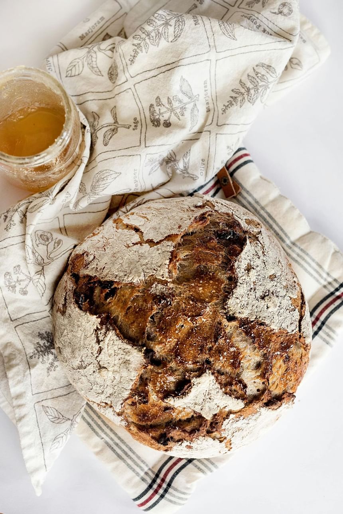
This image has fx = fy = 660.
The real width of the round loaf of bread is roughly 23.0 cm.
The round loaf of bread is at a depth of 56.6 cm.
